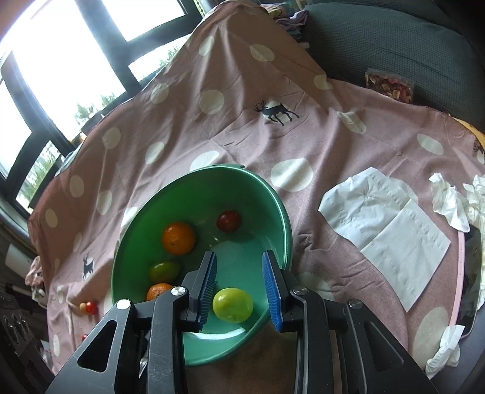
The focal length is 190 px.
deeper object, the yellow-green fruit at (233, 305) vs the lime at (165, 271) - the lime
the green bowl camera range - 9.1 inches
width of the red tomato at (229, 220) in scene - 1.2 inches
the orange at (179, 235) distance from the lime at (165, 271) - 1.9 inches
